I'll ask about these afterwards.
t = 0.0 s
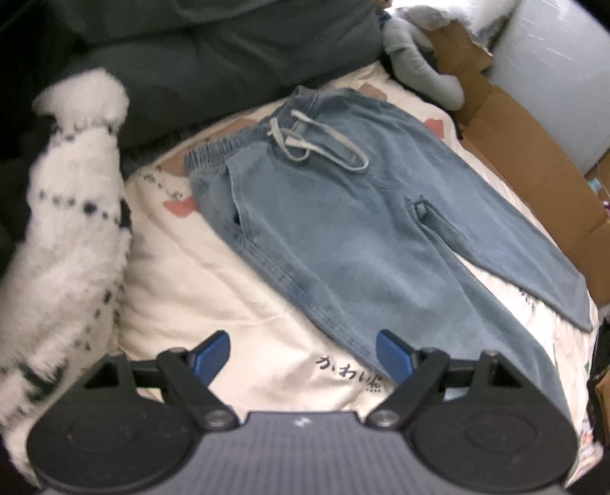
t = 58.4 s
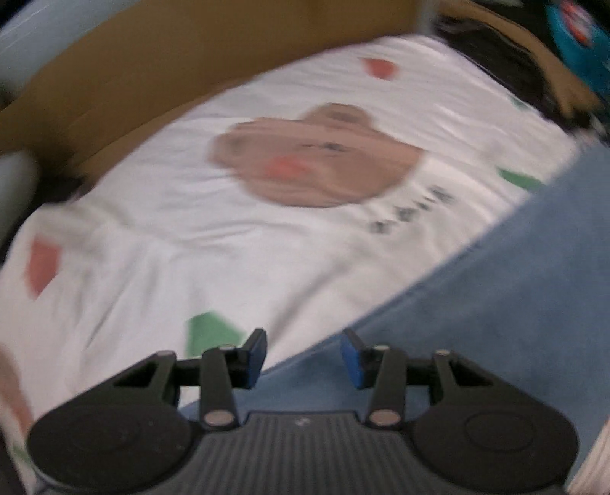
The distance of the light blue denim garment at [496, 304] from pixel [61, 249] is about 45.0 centimetres.
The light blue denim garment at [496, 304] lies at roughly 19.4 centimetres from the camera.
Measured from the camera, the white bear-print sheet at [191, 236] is 26.7 centimetres away.
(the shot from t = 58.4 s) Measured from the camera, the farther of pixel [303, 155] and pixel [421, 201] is pixel [303, 155].
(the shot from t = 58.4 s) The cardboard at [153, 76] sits 33.6 centimetres from the camera.
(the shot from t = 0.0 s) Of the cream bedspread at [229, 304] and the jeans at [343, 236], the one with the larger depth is the jeans.
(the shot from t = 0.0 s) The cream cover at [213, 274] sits 32.2 centimetres from the camera.
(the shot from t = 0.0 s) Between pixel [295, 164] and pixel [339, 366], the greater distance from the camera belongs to pixel [295, 164].
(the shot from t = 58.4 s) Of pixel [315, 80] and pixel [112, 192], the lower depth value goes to pixel [112, 192].
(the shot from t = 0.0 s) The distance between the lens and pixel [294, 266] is 33.5 centimetres.
